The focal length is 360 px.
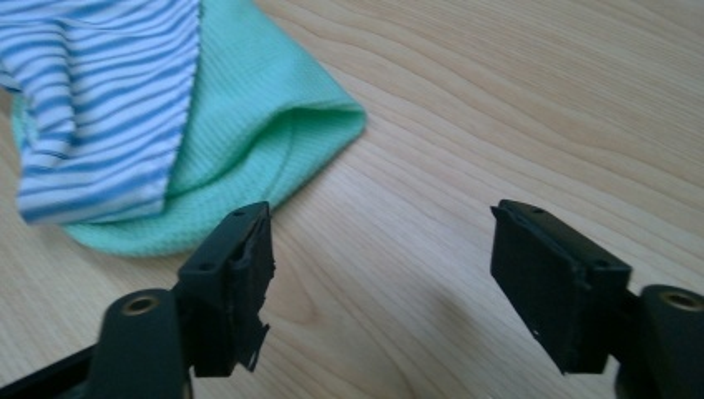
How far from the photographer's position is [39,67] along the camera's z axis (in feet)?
0.477

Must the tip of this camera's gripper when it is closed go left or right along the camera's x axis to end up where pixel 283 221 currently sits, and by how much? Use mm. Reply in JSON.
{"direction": "left", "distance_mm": 35}

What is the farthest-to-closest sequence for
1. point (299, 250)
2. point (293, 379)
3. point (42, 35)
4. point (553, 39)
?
point (553, 39) → point (42, 35) → point (299, 250) → point (293, 379)

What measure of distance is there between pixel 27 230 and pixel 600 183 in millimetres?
227

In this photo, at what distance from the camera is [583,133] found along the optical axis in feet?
0.505

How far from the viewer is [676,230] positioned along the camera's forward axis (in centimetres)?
13.2

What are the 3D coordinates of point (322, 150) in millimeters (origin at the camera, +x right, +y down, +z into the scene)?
(-12, -20, 147)

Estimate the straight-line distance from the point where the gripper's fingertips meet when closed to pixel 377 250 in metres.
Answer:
0.023

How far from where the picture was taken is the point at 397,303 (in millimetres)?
123

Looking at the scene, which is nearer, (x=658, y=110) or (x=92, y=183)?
(x=92, y=183)

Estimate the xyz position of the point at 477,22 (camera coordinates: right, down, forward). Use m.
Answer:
(0.067, -0.095, 0.192)

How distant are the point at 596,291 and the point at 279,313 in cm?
9.3

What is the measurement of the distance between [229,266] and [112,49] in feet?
0.486

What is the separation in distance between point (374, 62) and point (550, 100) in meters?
0.084

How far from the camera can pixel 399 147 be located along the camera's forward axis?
154 millimetres

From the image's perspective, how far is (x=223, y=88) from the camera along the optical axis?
0.494 feet

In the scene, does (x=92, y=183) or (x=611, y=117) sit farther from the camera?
(x=611, y=117)

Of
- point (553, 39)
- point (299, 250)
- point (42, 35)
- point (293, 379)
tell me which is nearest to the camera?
point (293, 379)

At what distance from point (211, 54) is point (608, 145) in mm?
173

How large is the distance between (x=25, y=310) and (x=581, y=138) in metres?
0.224

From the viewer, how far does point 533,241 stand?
7.7 centimetres

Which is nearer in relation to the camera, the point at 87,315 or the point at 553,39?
the point at 87,315

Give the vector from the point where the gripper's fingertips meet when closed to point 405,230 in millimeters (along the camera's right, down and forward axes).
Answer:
(12, 5, 23)

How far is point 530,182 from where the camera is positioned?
0.143 metres

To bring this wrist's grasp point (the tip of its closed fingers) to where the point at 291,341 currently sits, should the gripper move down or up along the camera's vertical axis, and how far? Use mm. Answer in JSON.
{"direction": "down", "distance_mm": 40}

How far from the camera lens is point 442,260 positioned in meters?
0.130

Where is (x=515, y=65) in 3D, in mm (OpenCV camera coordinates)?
(80, -65, 175)
